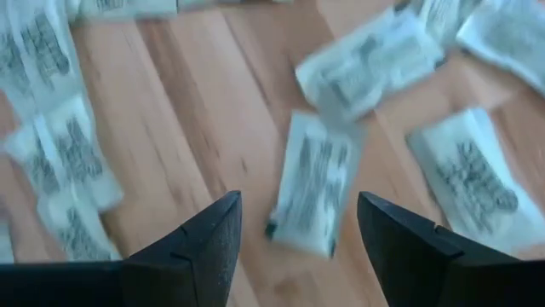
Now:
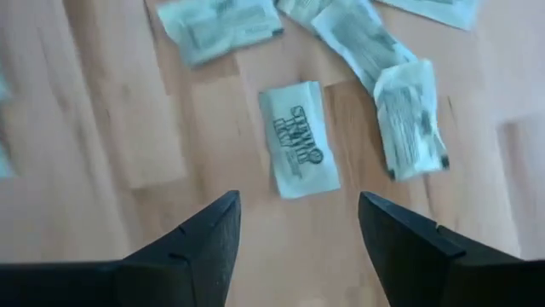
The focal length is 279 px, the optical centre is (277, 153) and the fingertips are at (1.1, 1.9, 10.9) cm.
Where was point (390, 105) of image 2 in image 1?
out of view
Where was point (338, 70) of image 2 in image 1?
[499, 85]
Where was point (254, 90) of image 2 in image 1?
[399, 135]
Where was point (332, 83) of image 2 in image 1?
[497, 103]
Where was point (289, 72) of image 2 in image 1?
[440, 103]
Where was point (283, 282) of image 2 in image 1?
out of view
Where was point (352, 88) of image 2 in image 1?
[524, 101]
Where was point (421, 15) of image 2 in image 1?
out of view
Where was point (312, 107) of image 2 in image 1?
[482, 137]
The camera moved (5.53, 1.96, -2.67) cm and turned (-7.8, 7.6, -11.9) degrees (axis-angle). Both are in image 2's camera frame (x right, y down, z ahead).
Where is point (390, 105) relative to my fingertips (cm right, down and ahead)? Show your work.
Same point in image 1: out of view, so can't triangulate
Depth by eye: about 15.6 cm
Right of the camera = (x - centre x) * depth / focal length = (390 - 277) * 15.6 / 279 = 6.3 cm
Down from the camera = (y - centre y) * depth / focal length = (105 - 153) * 15.6 / 279 = -2.7 cm
From the fingertips = (right, down, depth) - fingertips = (6.3, -2.7, 15.6) - (1.1, 1.9, 10.9) = (5.2, -4.6, 4.7) cm
Between the fingers? no
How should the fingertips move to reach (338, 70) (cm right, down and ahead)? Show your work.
Same point in image 1: (499, 85)
Lens distortion: small
Corrected for the turn = (499, 85) rotated by (7.8, -7.6, 11.9) degrees = (462, 93)
Disparity in x = 462 - 338 = 124 px
Pixels from centre = 462 - 277 = 185 px
Depth = (focal length * move right - pixels from centre * move ahead) / disparity = (279 * 5.53 - 185 * (-2.67)) / 124 = (1542.87 - (-493.95)) / 124 = 2036.82 / 124 = 16.4 cm
Right of the camera = (x - centre x) * depth / focal length = (338 - 277) * 16.4 / 279 = 3.6 cm
Down from the camera = (y - centre y) * depth / focal length = (70 - 153) * 16.4 / 279 = -4.9 cm
From the fingertips = (right, down, depth) - fingertips = (3.6, -4.9, 16.4) - (1.1, 1.9, 10.9) = (2.5, -6.8, 5.5) cm
Between the fingers? no
